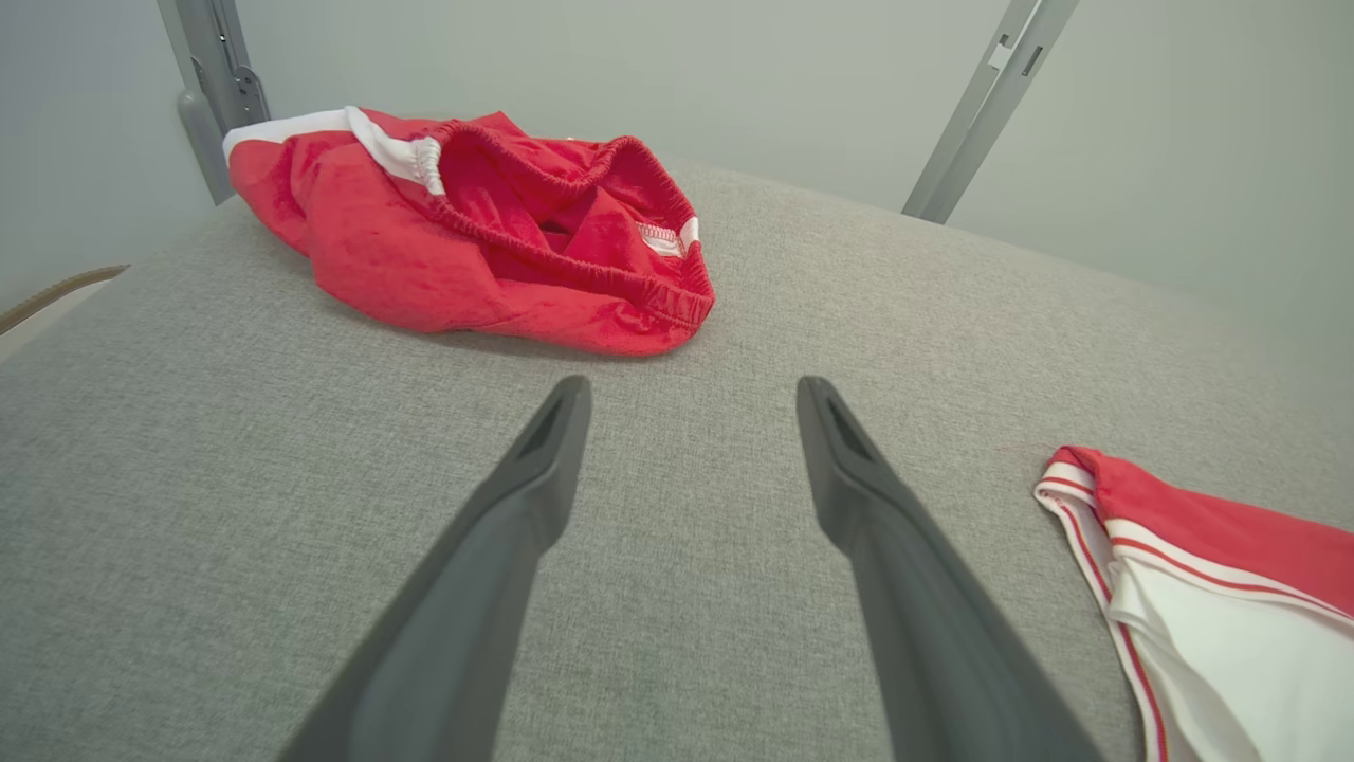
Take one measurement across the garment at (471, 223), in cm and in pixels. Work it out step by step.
True span ≈ 22.8 cm
Endpoints: (242, 196), (701, 250)
Apparent span = sqrt((701 - 242)^2 + (250 - 196)^2) = 462 px
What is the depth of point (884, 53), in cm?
63.8
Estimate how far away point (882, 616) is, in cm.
6.7
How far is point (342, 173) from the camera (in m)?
0.235
